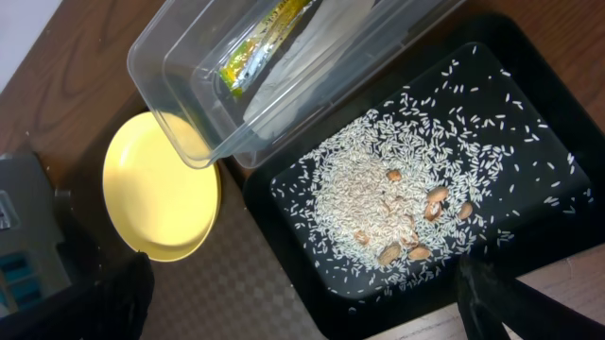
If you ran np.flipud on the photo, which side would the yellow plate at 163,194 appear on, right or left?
left
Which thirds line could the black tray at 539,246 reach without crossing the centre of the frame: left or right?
right
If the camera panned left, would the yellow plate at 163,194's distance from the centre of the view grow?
no
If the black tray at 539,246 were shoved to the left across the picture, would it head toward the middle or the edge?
the middle
